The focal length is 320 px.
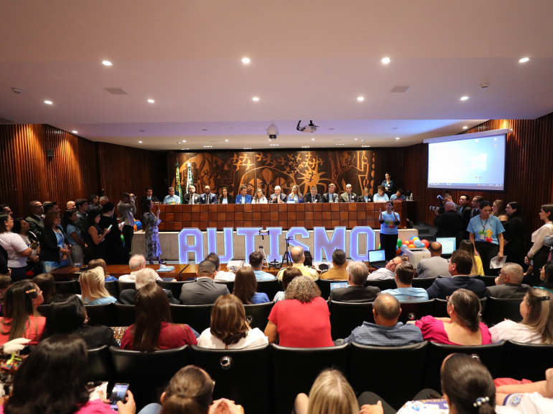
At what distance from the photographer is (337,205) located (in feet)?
25.6

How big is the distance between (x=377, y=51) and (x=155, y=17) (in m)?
1.92

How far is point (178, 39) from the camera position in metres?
2.76

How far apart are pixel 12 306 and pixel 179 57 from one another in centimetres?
242

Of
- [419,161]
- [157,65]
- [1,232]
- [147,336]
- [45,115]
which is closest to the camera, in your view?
[147,336]

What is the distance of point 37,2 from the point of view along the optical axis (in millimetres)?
2256

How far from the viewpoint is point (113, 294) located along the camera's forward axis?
3570mm

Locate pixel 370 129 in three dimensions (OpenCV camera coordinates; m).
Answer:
(2.50, -2.05, 8.43)

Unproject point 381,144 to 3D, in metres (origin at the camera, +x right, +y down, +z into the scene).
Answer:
(3.99, -2.37, 12.00)

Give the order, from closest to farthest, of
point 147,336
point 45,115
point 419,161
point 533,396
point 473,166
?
1. point 533,396
2. point 147,336
3. point 45,115
4. point 473,166
5. point 419,161

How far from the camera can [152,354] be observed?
180 cm

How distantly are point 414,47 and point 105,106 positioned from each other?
4.46m

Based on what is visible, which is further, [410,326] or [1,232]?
[1,232]

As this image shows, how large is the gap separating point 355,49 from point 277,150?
10.3 metres

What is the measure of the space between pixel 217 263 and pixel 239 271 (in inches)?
47.1

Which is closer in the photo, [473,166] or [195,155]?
[473,166]

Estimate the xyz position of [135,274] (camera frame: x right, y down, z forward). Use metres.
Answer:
(-1.45, 0.70, 3.37)

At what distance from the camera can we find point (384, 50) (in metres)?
2.93

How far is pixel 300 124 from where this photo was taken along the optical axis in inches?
313

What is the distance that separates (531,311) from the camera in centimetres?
194

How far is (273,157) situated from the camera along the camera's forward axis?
1323 cm

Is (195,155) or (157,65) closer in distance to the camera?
(157,65)

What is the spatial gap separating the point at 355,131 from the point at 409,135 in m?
2.20
